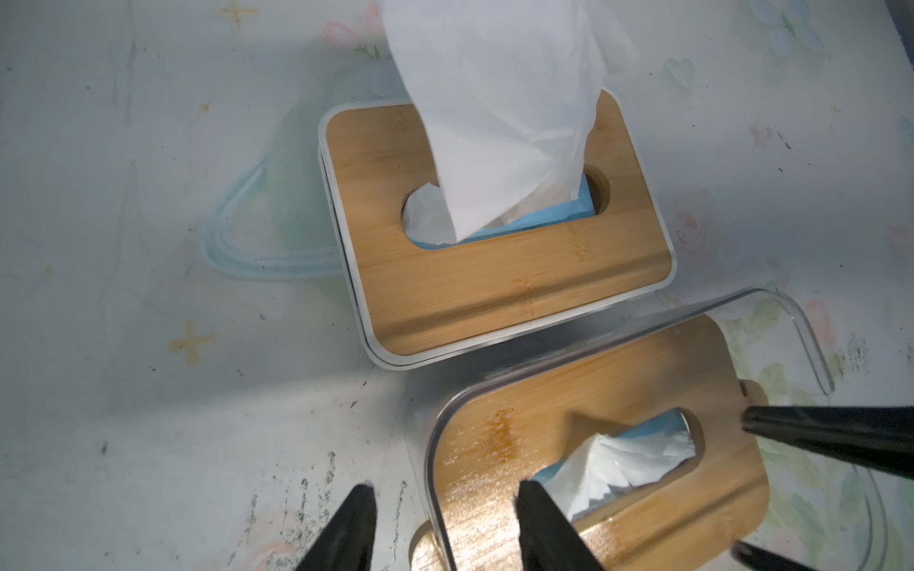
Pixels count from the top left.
lateral/vertical alignment correction for the tall tissue sheet located at x=502, y=66
Reply in plain English. Needs 1.6 centimetres right and 10.4 centimetres up to point at the tall tissue sheet located at x=502, y=66.
depth of the tall tissue sheet located at x=502, y=66
Tell me briefly. Looks like 9.0 centimetres.
